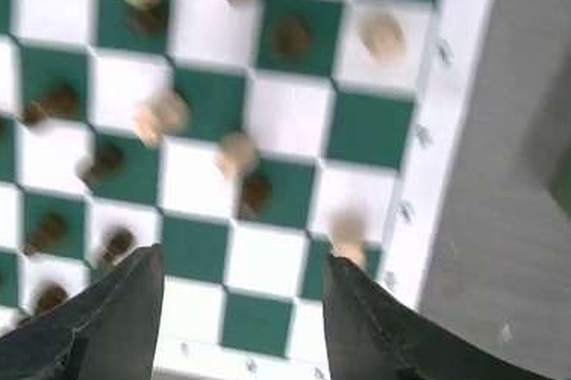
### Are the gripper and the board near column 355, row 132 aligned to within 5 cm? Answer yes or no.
No

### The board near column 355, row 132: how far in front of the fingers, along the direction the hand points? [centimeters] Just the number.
11.1

